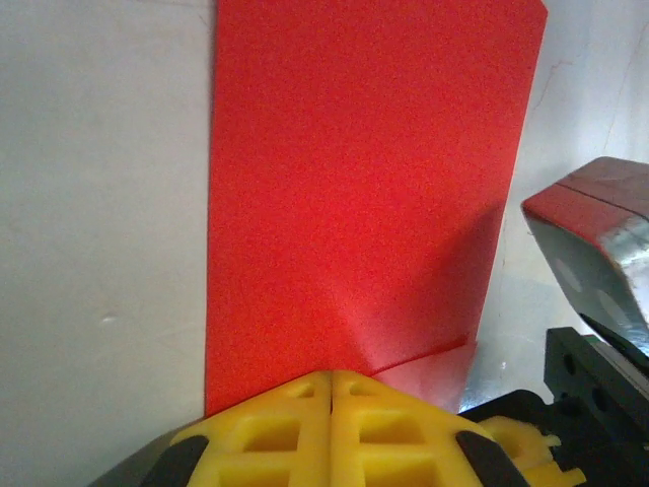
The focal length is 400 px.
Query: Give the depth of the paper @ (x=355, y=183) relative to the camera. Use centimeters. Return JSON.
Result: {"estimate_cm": 8.7}
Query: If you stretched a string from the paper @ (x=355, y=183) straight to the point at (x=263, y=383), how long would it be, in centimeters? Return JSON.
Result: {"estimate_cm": 4.6}
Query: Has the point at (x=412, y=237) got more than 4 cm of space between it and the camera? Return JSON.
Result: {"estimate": true}
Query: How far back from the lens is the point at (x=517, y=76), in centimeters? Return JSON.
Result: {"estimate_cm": 13.1}
